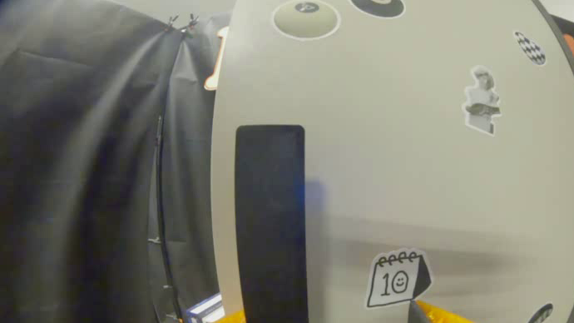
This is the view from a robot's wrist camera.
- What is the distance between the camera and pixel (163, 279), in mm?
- 791 mm
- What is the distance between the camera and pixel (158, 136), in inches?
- 34.5 in
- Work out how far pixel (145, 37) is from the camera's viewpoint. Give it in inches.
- 32.0 in
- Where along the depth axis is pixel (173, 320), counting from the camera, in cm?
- 76.7 cm
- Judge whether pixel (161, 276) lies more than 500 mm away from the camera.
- yes
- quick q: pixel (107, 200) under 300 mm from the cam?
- no
